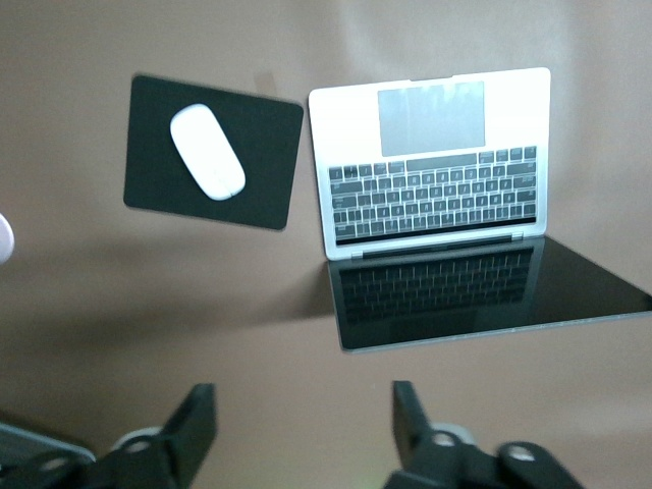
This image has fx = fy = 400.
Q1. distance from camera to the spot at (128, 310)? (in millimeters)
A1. 528 millimeters

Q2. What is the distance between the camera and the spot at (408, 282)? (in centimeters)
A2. 44.7 centimeters

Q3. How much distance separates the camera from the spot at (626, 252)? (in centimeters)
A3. 55.1 centimeters

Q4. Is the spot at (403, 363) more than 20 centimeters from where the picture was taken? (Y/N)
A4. Y

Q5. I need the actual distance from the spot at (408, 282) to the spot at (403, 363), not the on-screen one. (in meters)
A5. 0.179 meters

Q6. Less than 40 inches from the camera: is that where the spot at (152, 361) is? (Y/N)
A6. Y

